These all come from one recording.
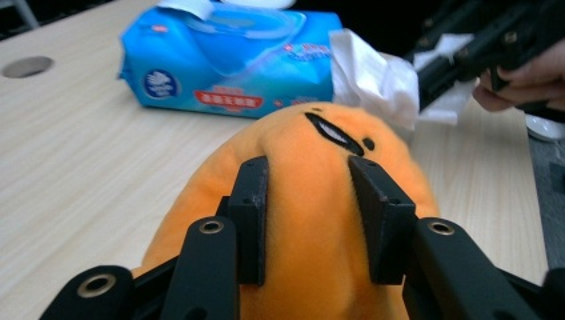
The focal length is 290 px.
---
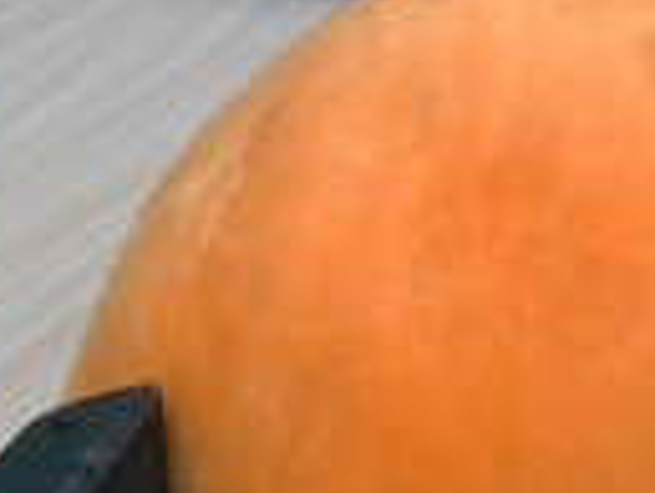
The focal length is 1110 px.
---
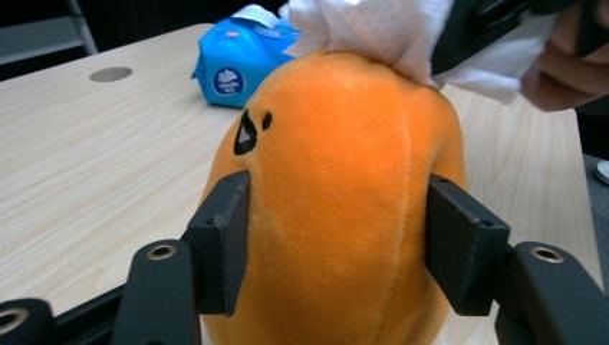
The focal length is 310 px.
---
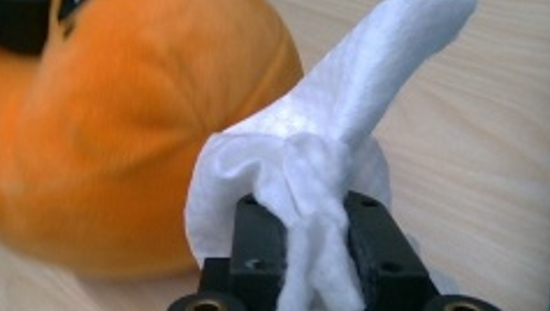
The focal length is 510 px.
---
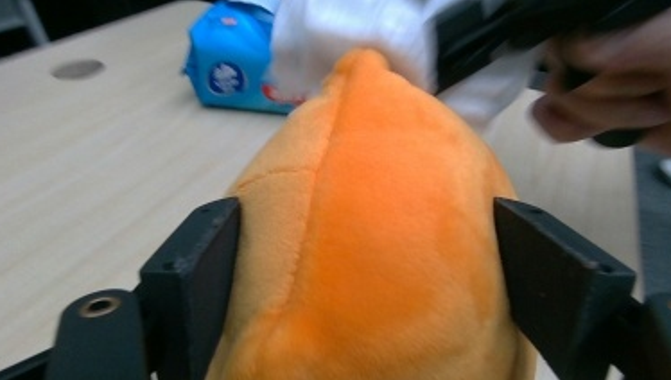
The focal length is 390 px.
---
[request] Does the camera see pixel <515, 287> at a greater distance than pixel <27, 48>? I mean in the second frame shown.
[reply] Nope
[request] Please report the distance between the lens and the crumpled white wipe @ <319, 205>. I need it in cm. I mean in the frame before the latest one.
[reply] 9 centimeters
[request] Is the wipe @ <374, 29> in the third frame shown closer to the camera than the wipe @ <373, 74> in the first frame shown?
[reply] Yep
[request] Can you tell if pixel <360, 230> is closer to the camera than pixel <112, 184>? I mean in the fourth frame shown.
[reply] Yep
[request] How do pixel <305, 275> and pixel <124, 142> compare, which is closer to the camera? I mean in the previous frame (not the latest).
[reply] Pixel <305, 275>
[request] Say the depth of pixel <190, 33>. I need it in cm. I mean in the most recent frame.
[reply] 32 centimeters
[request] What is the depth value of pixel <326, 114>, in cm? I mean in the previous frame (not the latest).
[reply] 11 centimeters
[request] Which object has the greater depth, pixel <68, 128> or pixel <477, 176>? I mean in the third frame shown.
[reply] Pixel <68, 128>
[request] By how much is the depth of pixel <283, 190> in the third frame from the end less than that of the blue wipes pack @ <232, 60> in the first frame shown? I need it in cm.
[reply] 16 centimeters
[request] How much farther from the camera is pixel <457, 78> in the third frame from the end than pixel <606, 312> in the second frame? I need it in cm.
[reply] 2 centimeters
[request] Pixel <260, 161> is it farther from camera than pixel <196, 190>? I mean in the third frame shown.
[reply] Nope
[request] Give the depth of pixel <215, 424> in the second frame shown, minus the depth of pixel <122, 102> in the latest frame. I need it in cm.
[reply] -26 centimeters
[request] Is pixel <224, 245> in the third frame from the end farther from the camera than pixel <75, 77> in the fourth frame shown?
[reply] Nope
